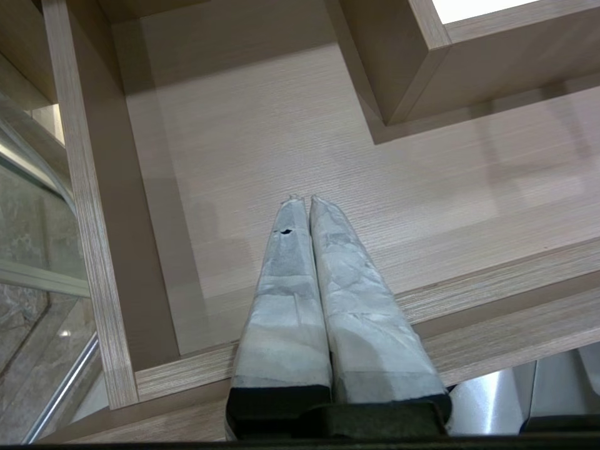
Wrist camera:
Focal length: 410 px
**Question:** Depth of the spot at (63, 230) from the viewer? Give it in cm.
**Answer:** 53.3 centimetres

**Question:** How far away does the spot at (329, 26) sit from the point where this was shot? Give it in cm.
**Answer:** 44.1 centimetres

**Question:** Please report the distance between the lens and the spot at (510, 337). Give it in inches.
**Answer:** 7.3 inches

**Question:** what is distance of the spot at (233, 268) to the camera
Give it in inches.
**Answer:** 14.6 inches

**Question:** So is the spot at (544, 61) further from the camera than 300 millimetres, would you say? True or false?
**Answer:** true

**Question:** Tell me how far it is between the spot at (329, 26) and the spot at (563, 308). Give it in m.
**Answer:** 0.363 metres

